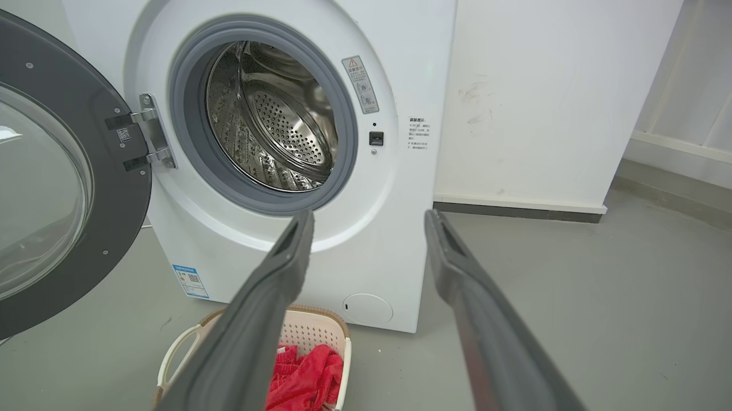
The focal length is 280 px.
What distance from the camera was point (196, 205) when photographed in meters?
0.594

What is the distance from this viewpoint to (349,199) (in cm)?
51.5

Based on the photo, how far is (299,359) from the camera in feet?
1.888

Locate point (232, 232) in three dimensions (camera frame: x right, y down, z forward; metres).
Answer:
(-0.280, 0.062, 0.605)

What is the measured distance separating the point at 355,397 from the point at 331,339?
0.409ft

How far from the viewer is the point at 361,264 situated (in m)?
0.566

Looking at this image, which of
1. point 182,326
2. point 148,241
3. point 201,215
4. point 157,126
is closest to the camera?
point 157,126

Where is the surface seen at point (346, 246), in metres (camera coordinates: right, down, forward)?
(-0.033, 0.084, 0.549)

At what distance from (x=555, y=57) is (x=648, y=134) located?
83.6 cm

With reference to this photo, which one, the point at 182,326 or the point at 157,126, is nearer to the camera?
the point at 157,126

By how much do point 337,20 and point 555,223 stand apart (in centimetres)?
106.8

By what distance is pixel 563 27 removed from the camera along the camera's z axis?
76.6 cm

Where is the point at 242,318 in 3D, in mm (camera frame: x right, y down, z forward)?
(-29, 27, 67)

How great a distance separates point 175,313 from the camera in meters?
0.743

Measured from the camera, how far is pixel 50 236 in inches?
16.18

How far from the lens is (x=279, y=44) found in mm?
398

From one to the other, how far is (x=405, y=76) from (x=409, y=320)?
505 millimetres

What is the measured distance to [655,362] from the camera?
0.589 m

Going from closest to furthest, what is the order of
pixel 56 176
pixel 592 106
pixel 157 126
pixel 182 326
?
1. pixel 56 176
2. pixel 157 126
3. pixel 182 326
4. pixel 592 106

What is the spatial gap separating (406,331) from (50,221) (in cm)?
68.2

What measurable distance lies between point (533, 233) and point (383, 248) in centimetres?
73.8

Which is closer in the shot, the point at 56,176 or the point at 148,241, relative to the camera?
the point at 56,176
